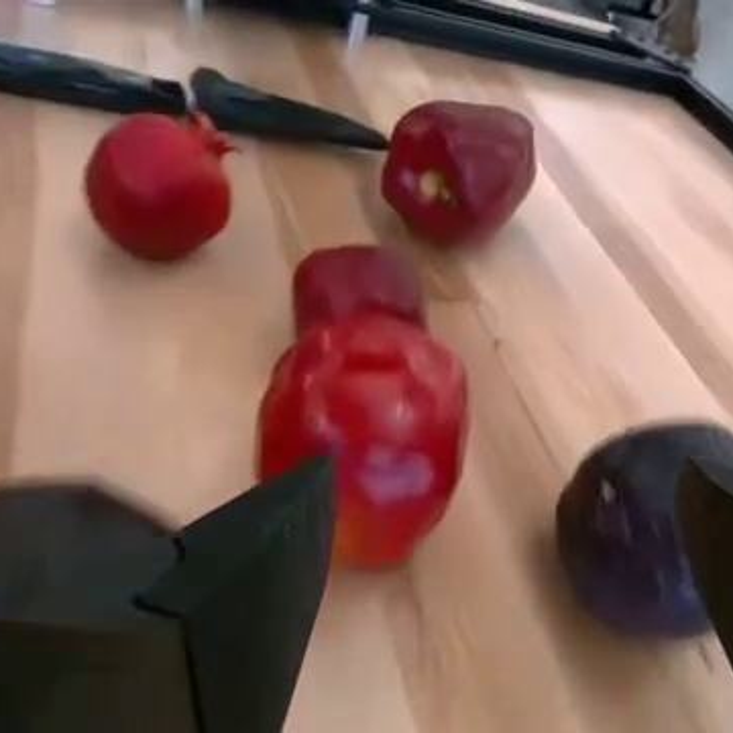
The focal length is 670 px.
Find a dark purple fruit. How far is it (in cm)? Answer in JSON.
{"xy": [615, 518], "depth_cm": 17.4}
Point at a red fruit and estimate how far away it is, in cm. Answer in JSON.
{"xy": [157, 192], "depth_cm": 21.5}
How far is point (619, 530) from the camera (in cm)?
17.2
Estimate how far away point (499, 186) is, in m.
0.287
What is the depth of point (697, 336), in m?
0.325
